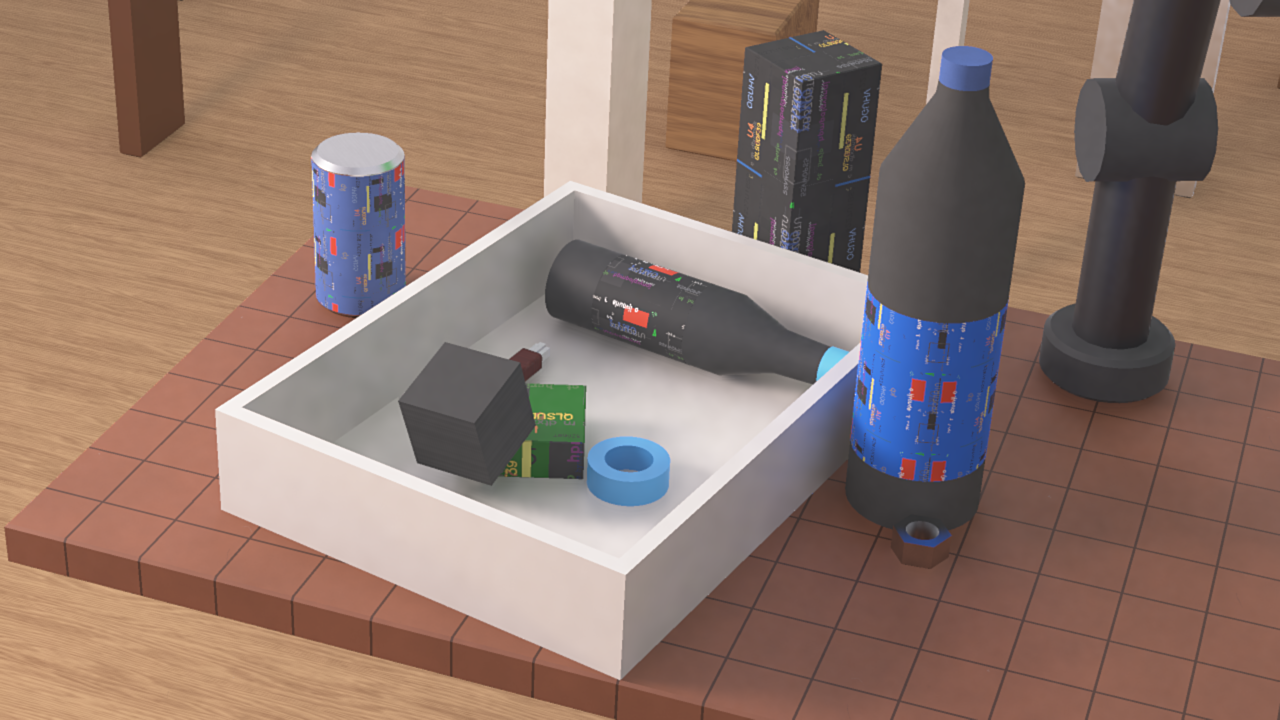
Which is the more distant of the box at (807,146) and the bottle at (936,305)?
The box.
Determine the physical width of the bottle at (936,305). [meters]
~0.09 m.
How far away does the nut sit from the point where this was shot in meters?
~1.42 m.
how big is the box at (807,146) lengthwise
[meters]
~0.16 m.
